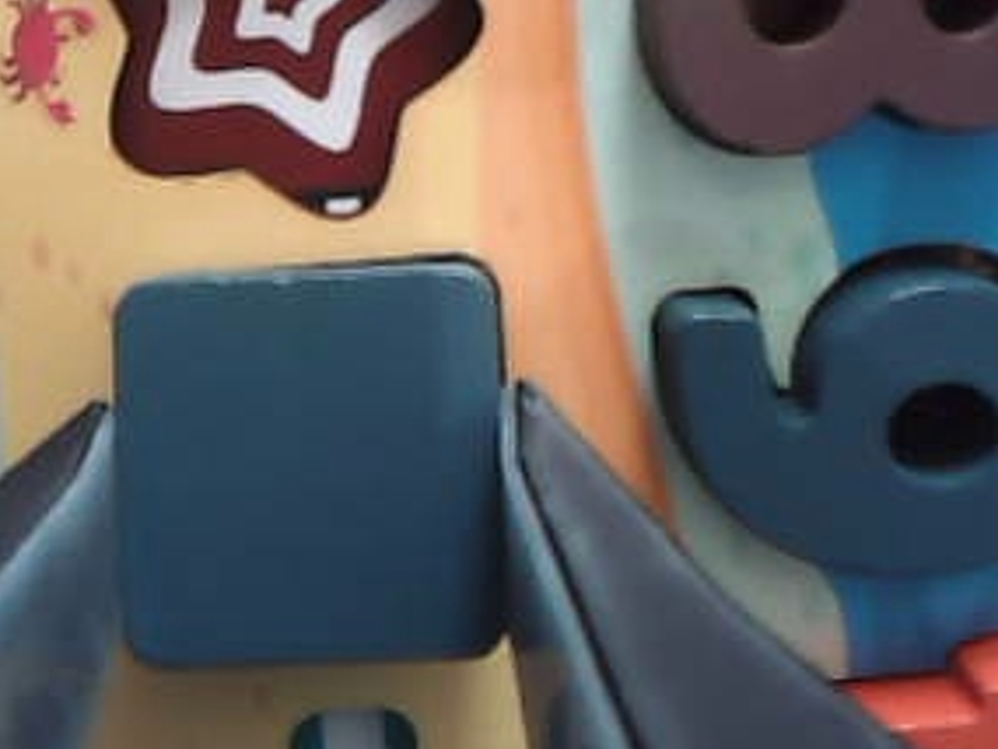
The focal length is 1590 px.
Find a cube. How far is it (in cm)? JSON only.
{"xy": [306, 463], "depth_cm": 12.7}
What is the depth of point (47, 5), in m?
0.138
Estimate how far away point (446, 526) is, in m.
0.126
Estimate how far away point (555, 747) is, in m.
0.097
